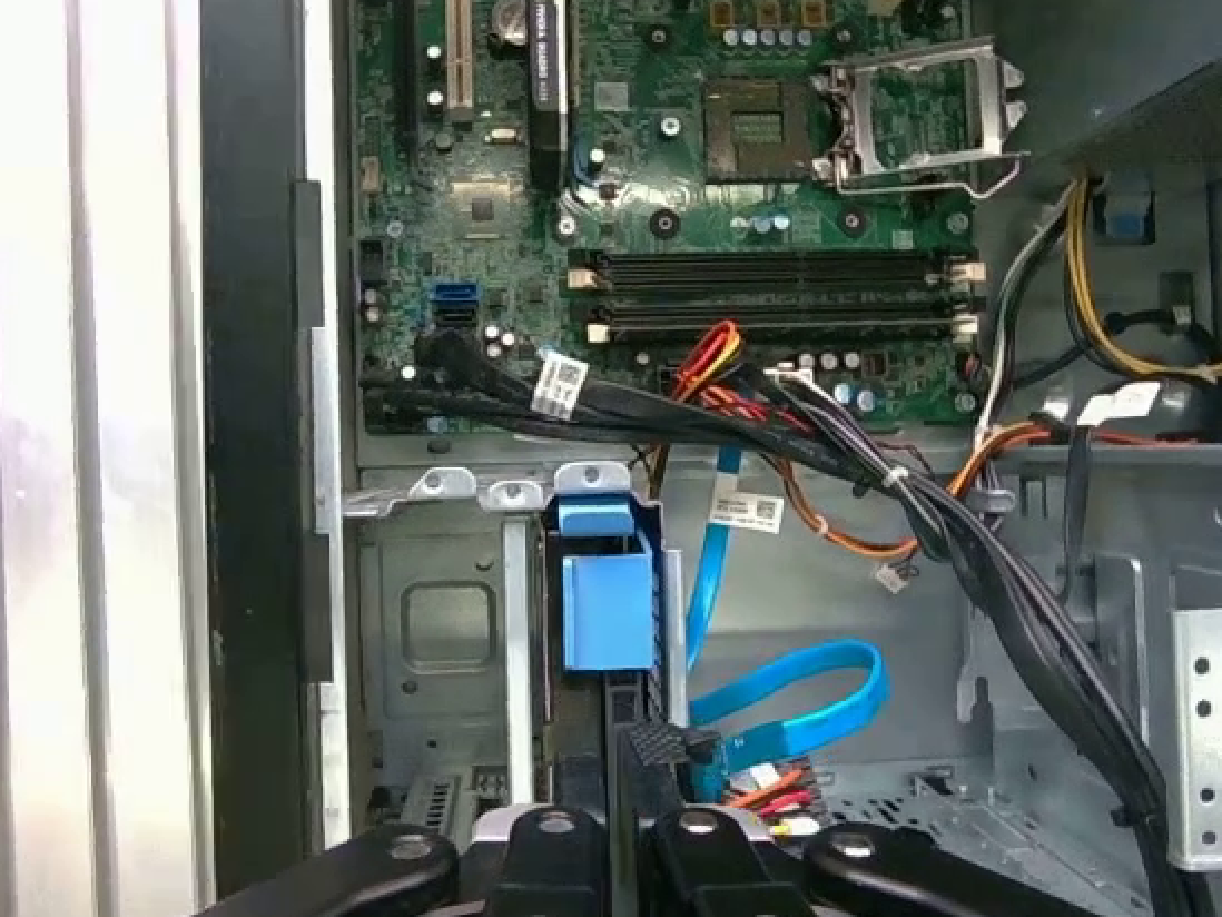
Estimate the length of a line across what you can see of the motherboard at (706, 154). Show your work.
Physical span: about 24.2 cm
Endpoints: (357, 154), (996, 154)
Apparent span = 996 - 357 = 639 px
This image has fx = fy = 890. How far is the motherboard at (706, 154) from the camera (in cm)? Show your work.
Depth = focal length * physical span / apparent span = 890 * 24.2 / 639 = 33.7 cm
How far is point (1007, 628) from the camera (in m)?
0.25
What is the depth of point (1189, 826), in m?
0.20
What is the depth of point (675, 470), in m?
0.36
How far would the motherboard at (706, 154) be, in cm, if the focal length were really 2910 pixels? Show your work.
Depth = focal length * physical span / apparent span = 2910 * 24.2 / 639 = 110.2 cm
